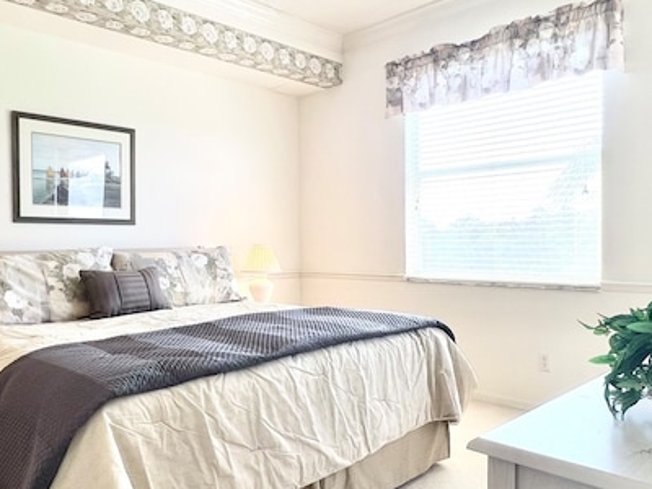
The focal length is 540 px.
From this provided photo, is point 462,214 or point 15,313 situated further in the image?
point 462,214

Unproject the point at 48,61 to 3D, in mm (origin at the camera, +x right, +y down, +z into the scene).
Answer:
(-1768, -1164, 3332)

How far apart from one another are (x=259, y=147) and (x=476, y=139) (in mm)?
1767

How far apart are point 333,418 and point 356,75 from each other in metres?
3.28

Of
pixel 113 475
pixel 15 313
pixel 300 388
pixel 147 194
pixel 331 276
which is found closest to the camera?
pixel 113 475

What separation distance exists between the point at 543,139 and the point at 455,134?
607 mm

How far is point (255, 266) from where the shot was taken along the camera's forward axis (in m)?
4.23

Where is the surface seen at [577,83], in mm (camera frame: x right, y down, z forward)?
(1498, -959, 3609)

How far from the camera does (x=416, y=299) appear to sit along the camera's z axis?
168 inches

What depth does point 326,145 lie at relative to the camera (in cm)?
485

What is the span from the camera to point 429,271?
4.27 m

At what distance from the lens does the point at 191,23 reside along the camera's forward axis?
3616mm

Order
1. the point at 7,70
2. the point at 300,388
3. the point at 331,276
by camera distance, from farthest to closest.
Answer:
the point at 331,276, the point at 7,70, the point at 300,388

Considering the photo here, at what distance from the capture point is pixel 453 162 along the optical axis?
4.13 meters

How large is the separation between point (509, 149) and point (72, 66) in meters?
2.94

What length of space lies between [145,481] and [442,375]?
164cm

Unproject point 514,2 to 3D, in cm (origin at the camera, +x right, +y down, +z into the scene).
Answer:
(119, -155, 383)

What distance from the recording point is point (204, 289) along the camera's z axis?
3.48 meters

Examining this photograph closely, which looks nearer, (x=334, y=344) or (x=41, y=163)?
(x=334, y=344)

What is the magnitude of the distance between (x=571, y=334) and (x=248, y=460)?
8.40 feet

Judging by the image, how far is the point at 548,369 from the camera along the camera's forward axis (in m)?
3.66

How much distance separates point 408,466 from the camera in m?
2.54

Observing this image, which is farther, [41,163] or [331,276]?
[331,276]
